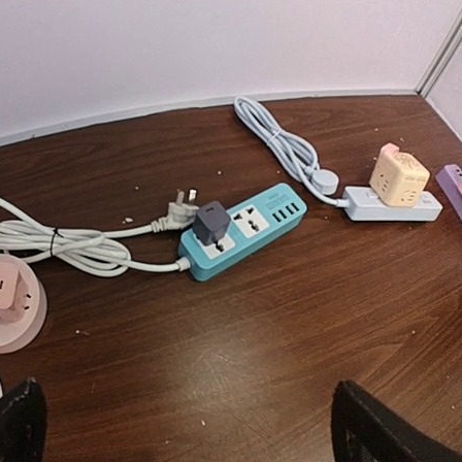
**Say whether the arm needs to shift left or right to align with the cube at x=399, y=177. Answer in JSON.**
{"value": "right"}

**Looking down the gripper's axis, how far ahead of the tips is the cube at x=399, y=177? [millimeters] Answer in JSON.**
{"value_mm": 309}

